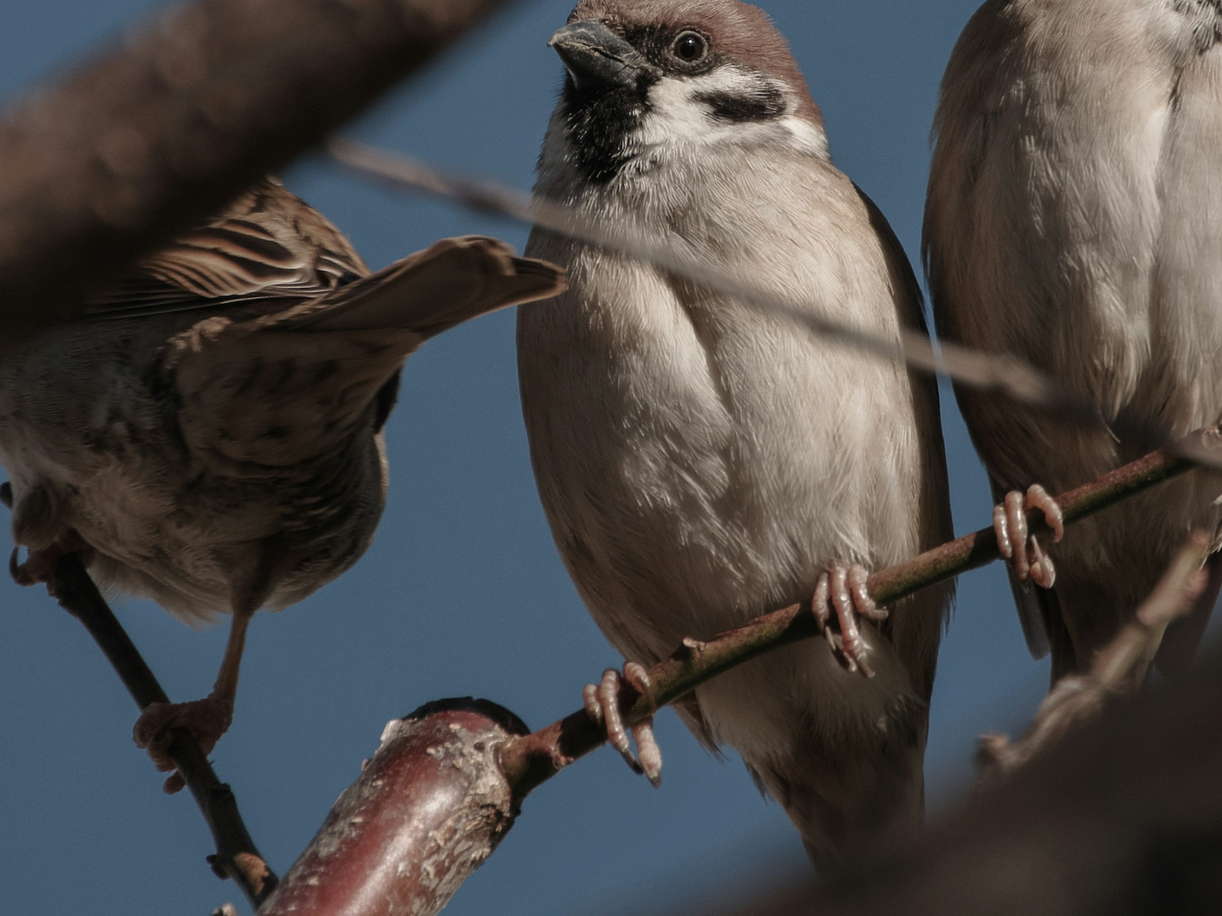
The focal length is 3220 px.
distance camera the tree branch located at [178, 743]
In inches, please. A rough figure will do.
13
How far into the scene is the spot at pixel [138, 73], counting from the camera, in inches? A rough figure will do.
8
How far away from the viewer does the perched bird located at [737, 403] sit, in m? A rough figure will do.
0.35
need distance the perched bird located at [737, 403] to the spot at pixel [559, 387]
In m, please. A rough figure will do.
0.02
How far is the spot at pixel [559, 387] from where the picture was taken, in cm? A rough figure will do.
36
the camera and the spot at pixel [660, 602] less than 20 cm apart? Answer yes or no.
no
